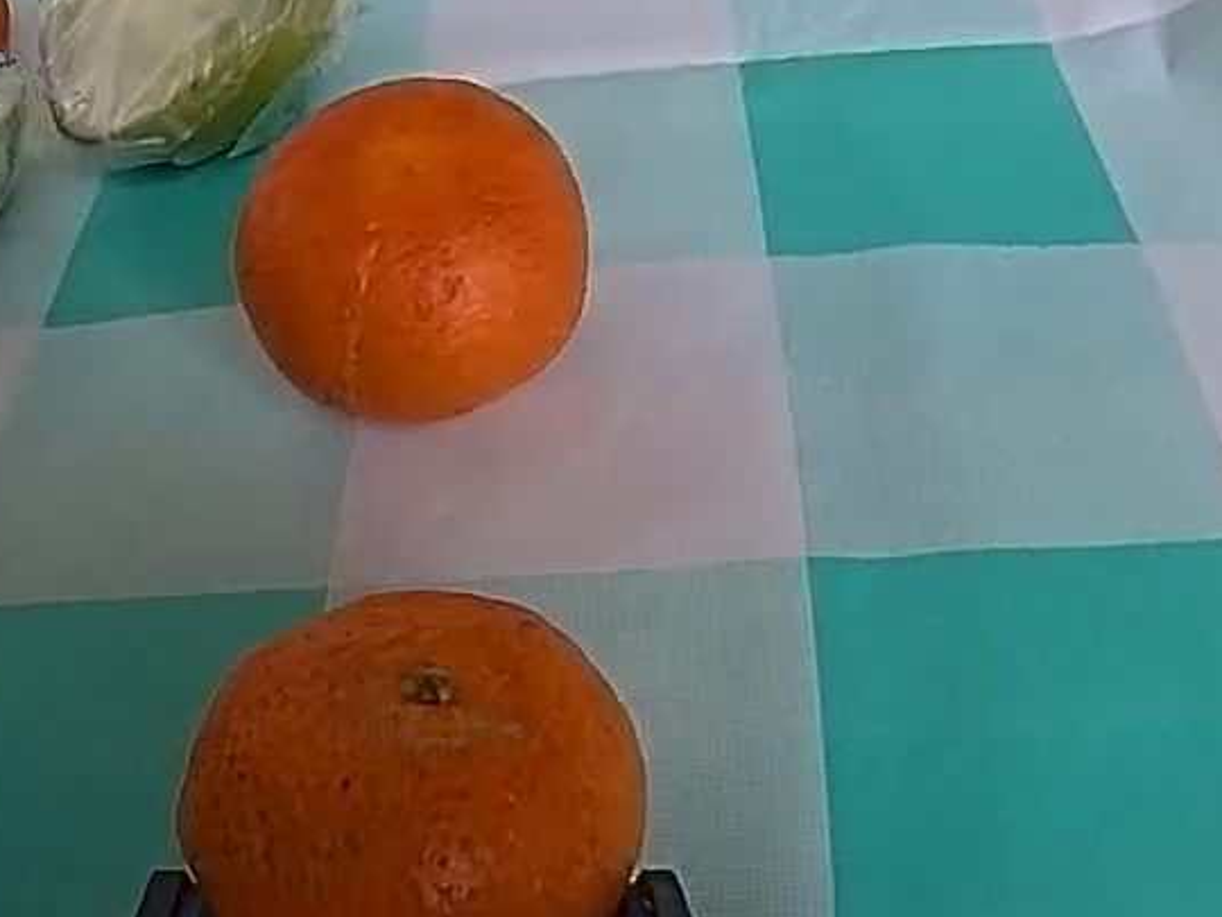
(1) Check this for me: is the small orange seen at [419, 232] narrower than 57 mm?
Solution: Yes.
(2) Move the small orange seen at [419, 232], not the camera: which way, horizontally, gets it centred in the image?
Solution: Right.
